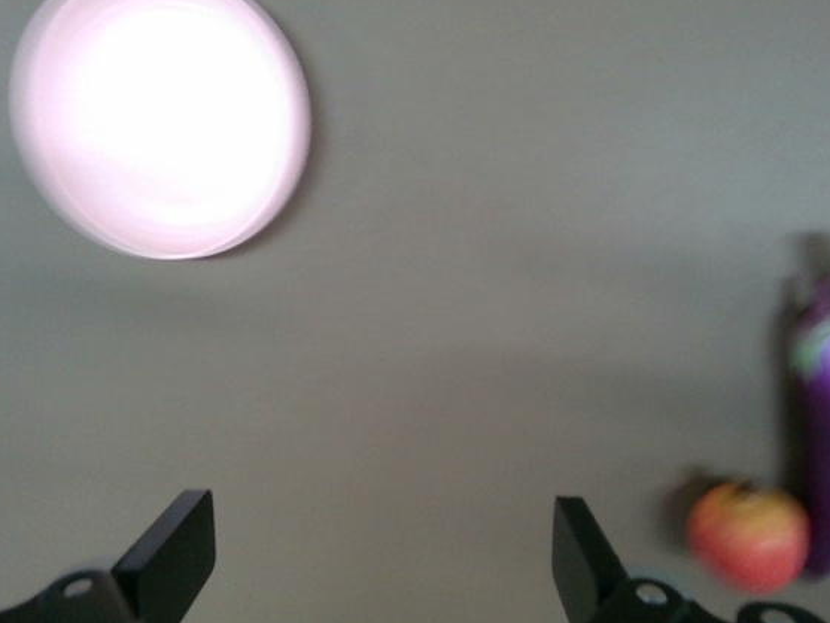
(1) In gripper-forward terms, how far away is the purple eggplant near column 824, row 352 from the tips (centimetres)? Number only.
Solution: 24.2
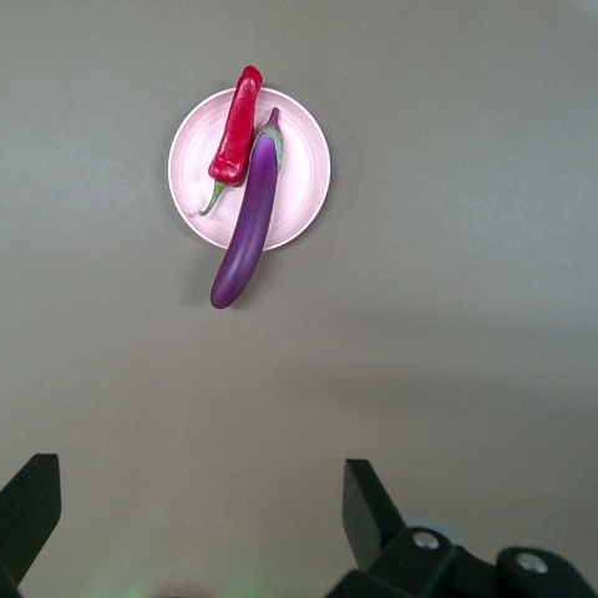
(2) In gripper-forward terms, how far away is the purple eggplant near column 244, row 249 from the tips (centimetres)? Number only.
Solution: 41.1
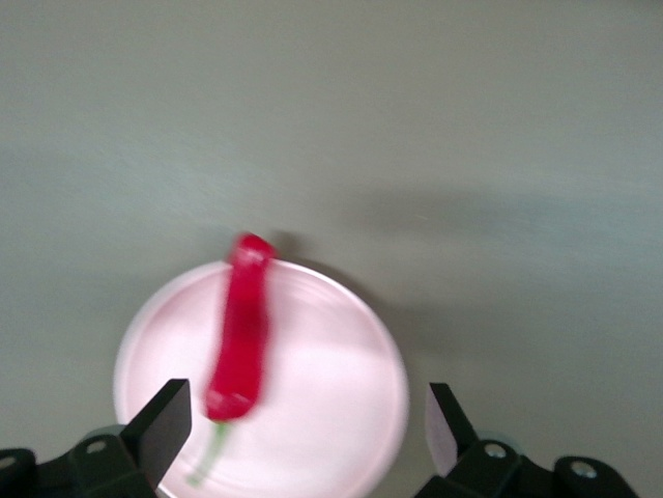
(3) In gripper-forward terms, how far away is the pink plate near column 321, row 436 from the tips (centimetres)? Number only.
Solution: 12.7
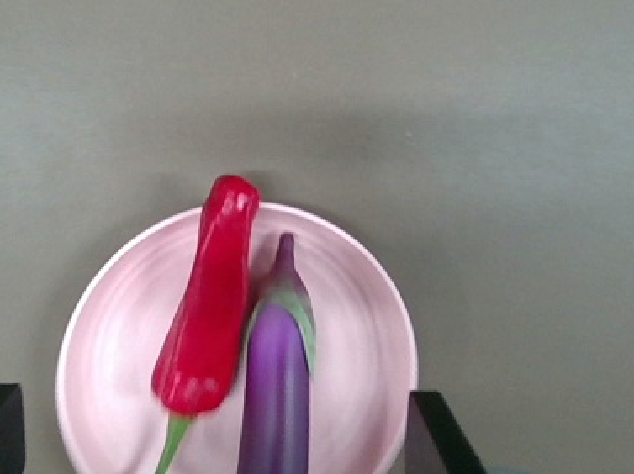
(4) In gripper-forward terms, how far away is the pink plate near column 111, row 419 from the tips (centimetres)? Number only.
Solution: 19.5
